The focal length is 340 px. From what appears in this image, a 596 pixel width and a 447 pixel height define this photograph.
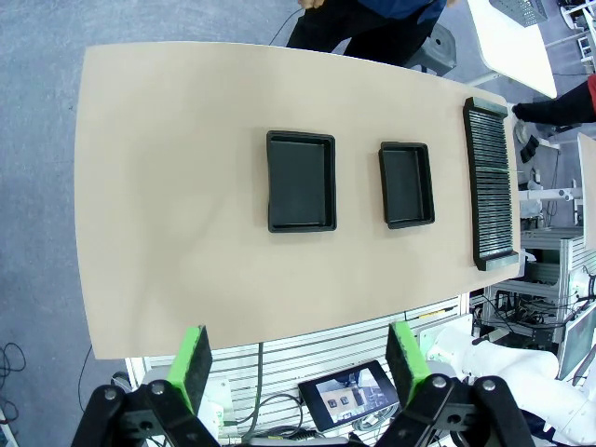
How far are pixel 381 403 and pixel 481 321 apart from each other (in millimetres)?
1589

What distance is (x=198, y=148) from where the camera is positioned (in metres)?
0.583

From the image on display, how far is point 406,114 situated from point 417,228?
10.98 inches

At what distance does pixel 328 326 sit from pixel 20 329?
1443mm

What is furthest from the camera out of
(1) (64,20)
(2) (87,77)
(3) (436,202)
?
(1) (64,20)

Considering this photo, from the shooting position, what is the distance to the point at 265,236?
635mm

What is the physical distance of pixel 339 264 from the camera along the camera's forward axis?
694 millimetres

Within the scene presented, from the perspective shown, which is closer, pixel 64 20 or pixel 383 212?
pixel 383 212

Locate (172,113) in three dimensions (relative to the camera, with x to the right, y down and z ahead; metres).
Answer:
(-0.230, -0.211, 0.562)

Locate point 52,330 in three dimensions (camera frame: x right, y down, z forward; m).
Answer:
(-1.112, 0.461, 1.180)

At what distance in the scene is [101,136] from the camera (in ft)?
1.691

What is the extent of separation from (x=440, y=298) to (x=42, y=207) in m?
1.550

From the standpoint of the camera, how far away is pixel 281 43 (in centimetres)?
155.0

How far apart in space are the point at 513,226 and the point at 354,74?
0.693 meters

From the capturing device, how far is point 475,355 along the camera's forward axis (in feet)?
2.710

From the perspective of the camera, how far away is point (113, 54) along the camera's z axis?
0.511 metres

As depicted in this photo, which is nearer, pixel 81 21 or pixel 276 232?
pixel 276 232

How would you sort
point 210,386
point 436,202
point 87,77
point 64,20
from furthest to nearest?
point 64,20 > point 436,202 > point 210,386 > point 87,77

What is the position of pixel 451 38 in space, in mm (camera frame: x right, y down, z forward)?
(807, -1001, 1446)

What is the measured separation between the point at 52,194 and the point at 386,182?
1342 millimetres

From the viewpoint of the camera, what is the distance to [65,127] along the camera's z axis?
3.876 feet

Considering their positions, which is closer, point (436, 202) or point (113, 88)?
point (113, 88)

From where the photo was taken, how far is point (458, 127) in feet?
2.696
